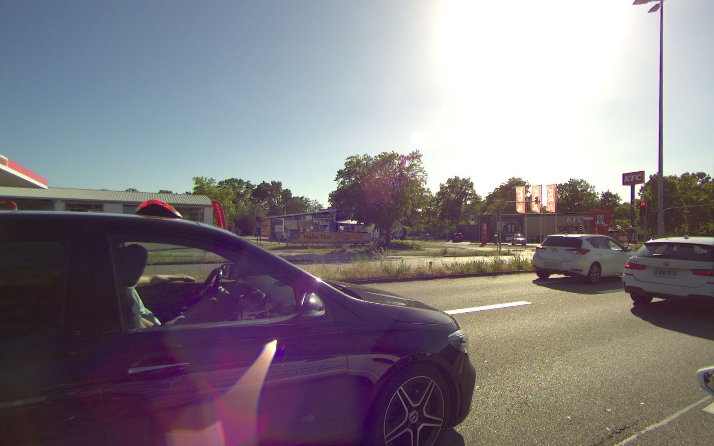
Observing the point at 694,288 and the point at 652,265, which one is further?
the point at 652,265

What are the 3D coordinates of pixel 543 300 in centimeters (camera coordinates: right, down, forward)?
(387, 151, 769)

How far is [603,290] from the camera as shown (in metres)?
9.12

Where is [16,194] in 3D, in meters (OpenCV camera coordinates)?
(-40.03, -3.49, 42.70)

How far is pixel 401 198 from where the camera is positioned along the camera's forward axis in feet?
100

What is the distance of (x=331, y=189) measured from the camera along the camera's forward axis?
107 ft

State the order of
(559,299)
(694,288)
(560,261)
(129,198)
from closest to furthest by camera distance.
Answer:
(694,288), (559,299), (560,261), (129,198)

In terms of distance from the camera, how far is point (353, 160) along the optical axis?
32041 millimetres

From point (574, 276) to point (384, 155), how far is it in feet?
69.9

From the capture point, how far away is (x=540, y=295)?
817 cm

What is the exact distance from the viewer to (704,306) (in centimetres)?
745

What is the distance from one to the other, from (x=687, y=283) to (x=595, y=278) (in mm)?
5167

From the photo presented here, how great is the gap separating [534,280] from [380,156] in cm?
2236

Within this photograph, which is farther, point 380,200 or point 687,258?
point 380,200

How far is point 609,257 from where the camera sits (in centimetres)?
1142

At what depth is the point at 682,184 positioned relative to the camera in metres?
63.9

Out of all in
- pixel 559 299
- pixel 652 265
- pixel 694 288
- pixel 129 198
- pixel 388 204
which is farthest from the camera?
pixel 129 198

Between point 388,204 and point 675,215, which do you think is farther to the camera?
point 675,215

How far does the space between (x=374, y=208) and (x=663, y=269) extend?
24.6 m

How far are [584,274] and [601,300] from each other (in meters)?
3.16

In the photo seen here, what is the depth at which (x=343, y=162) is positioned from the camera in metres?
32.7

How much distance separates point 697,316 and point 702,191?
79.7 m

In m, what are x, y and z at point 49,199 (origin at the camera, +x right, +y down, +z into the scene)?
(-37.72, -3.04, 44.52)
